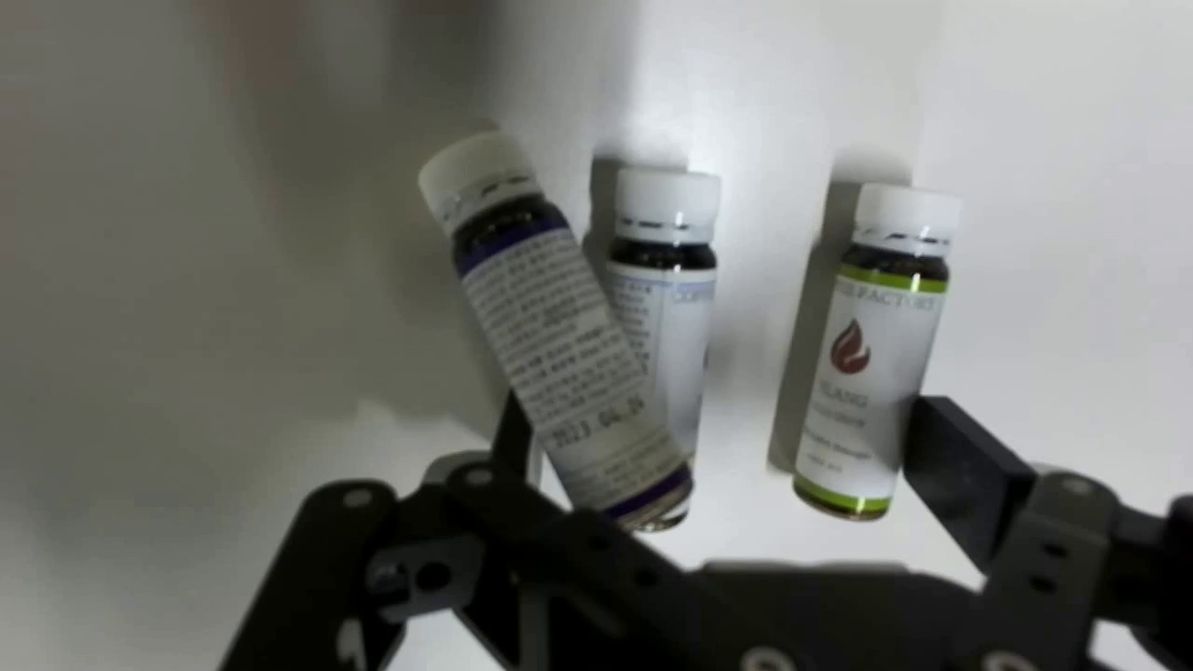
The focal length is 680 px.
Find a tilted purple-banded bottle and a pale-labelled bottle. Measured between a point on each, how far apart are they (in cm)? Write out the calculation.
Tilted purple-banded bottle: pixel (569, 353), depth ≈ 12.7 cm
Pale-labelled bottle: pixel (677, 318), depth ≈ 14.6 cm
Difference across the image ≈ 2.3 cm
Depth difference = 14.6 - 12.7 = 1.9 cm
Distance = √(difference across the image² + depth difference²) = √(2.3² + 1.9²) = 3.0 cm
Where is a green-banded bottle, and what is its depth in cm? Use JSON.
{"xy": [872, 363], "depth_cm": 15.8}
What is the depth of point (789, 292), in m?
0.174
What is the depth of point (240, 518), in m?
0.162
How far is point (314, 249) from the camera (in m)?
0.149
